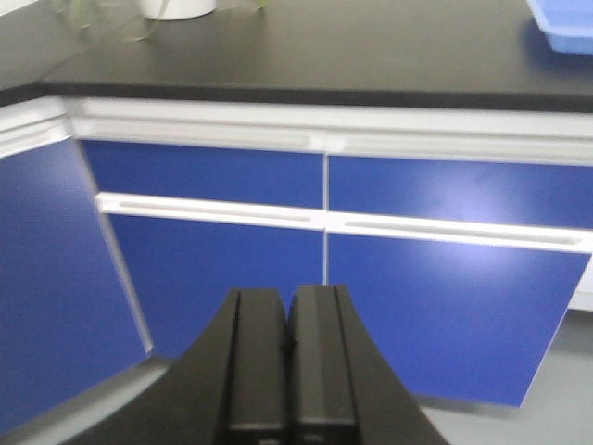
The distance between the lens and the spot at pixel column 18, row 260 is 74.0cm.
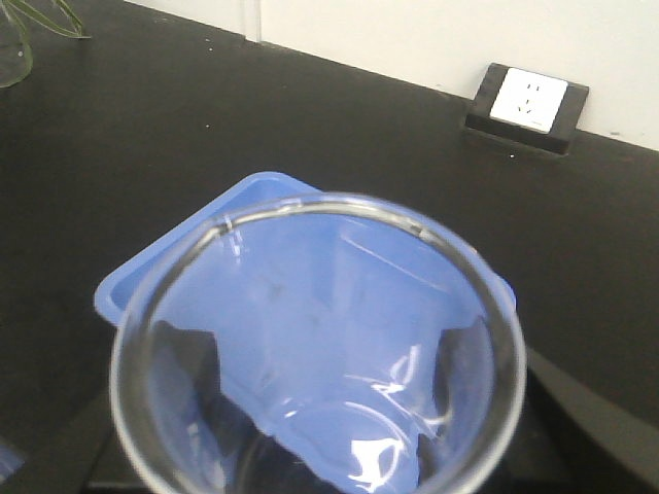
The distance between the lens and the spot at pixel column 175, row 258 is 10.4cm.
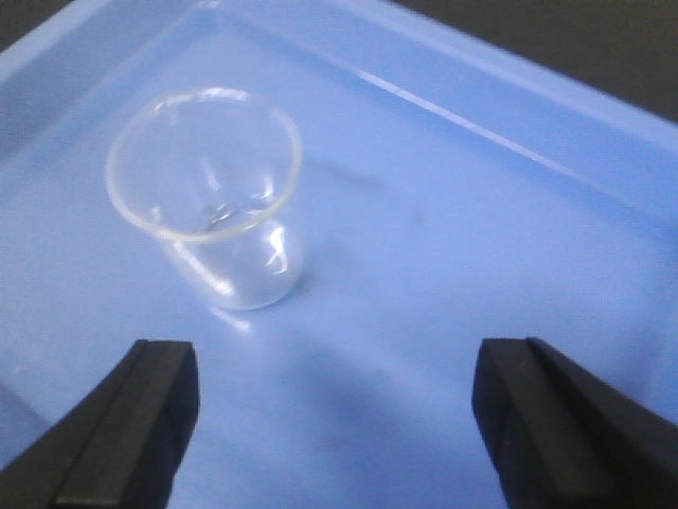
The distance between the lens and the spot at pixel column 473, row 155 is 25.2cm.
